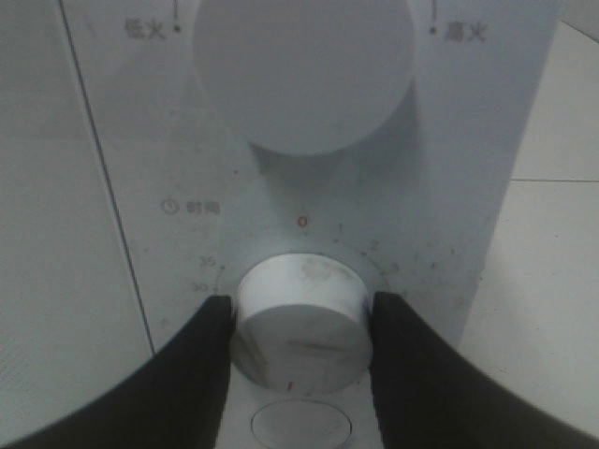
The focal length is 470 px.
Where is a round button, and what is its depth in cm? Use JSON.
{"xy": [301, 429], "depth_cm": 16.6}
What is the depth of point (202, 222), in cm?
11.6
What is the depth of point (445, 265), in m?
0.123
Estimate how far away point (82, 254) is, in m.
0.125
